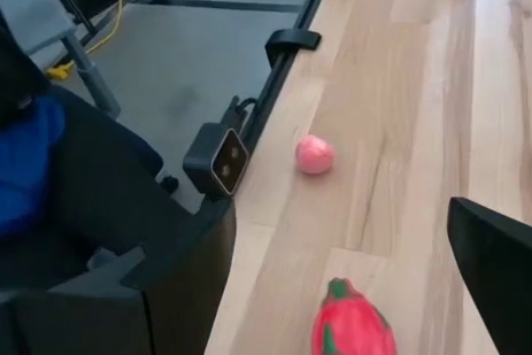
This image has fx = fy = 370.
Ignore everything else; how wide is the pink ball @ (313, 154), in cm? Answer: 3.2
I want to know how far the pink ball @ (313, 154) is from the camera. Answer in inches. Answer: 11.8
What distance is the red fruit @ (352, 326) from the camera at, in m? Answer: 0.200
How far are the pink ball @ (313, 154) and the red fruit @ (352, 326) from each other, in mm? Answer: 137
